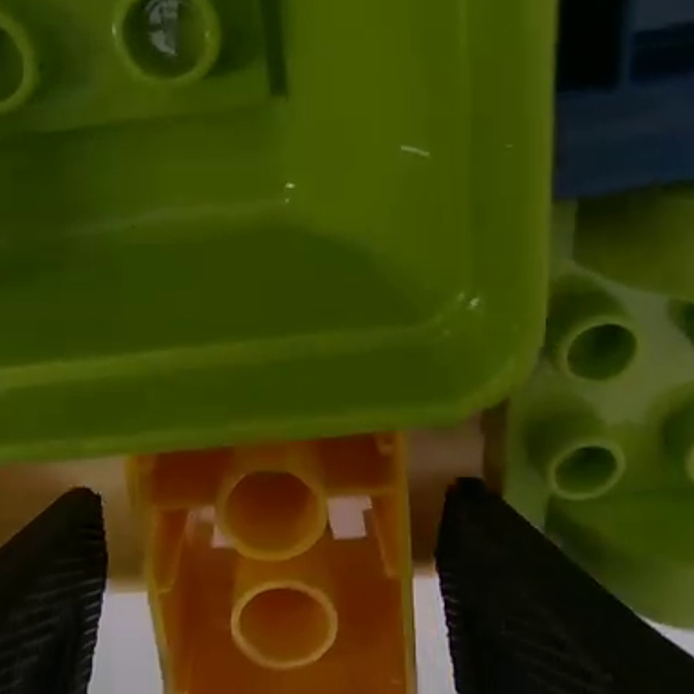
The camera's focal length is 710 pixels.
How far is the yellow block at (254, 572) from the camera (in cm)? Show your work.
Real span: about 2.9 cm
Edges: (147, 580), (408, 562)
Span in pixels = sqrt((408 - 147)^2 + (580 - 562)^2) = 262 px
Depth = focal length * real span / span in pixels = 710 * 2.9 / 262 = 7.9 cm
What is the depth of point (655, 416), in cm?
7.5
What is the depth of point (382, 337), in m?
0.051
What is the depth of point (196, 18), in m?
0.061
